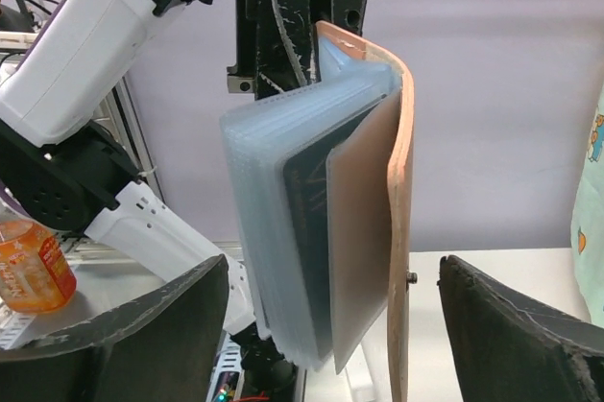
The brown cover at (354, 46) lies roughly 8.9 cm from the fingertips.
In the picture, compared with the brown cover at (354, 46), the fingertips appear lower.
